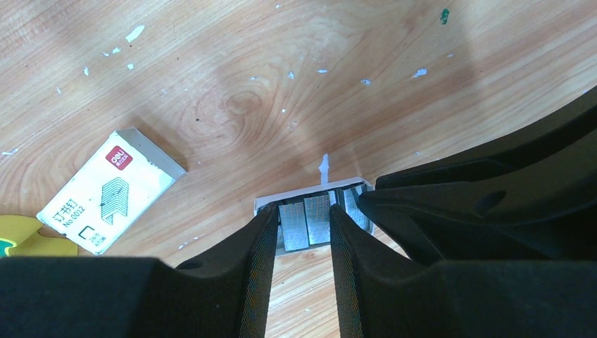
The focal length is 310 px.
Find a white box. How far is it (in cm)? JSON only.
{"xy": [129, 172], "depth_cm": 12.8}
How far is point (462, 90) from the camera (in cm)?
14.8
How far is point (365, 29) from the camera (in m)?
0.13
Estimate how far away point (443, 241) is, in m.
0.10
